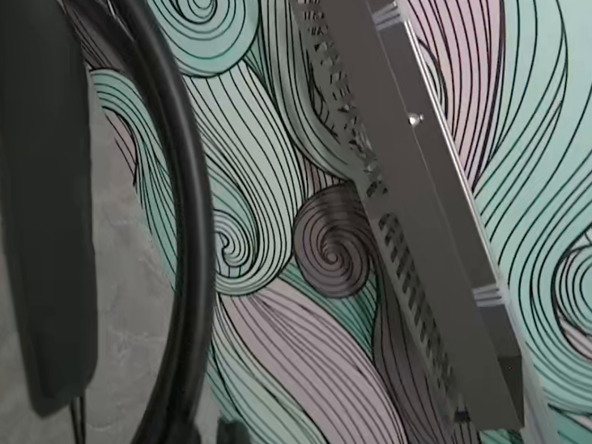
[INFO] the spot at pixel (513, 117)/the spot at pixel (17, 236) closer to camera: spot at pixel (17, 236)
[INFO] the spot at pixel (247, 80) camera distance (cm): 65.1
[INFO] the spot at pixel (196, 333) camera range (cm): 11.1
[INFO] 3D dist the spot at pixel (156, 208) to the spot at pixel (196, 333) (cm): 64.6
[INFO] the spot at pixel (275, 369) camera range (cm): 76.3
